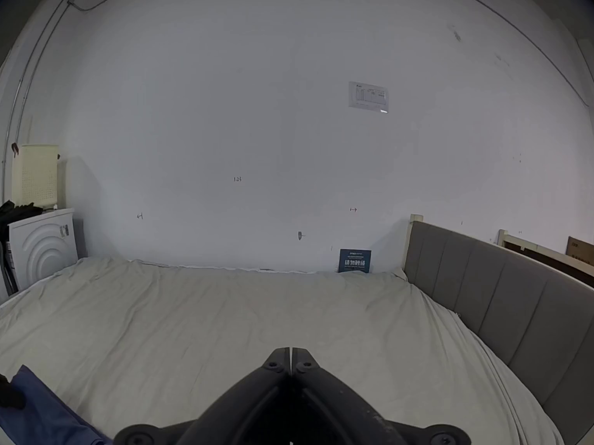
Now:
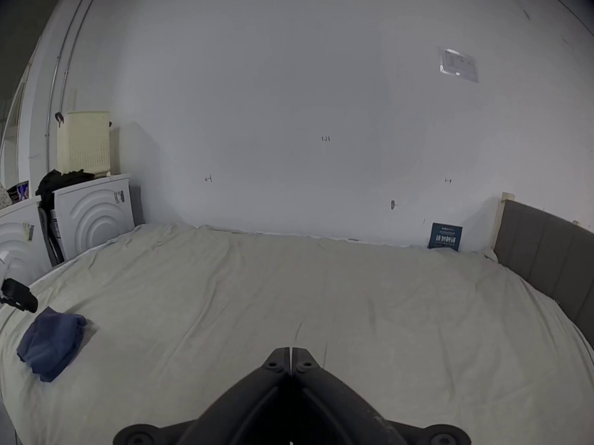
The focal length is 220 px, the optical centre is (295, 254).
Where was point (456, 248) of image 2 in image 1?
[366, 271]
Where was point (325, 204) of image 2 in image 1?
[238, 238]
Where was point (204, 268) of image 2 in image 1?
[128, 300]
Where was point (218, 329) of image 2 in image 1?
[130, 348]
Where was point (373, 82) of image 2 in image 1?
[282, 123]
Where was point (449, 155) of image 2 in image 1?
[353, 186]
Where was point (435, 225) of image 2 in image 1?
[343, 251]
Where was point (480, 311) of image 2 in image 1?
[361, 330]
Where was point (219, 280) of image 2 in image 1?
[137, 310]
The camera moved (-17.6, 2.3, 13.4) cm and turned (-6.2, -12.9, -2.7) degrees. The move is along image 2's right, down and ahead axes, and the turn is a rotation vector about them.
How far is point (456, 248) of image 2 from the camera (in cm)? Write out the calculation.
Same point in image 1: (366, 271)
Lens distortion: too large to triangulate
Depth by eye: about 94.6 cm
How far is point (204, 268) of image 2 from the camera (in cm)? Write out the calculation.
Same point in image 1: (128, 300)
Lens distortion: too large to triangulate
Depth by eye: about 66.2 cm
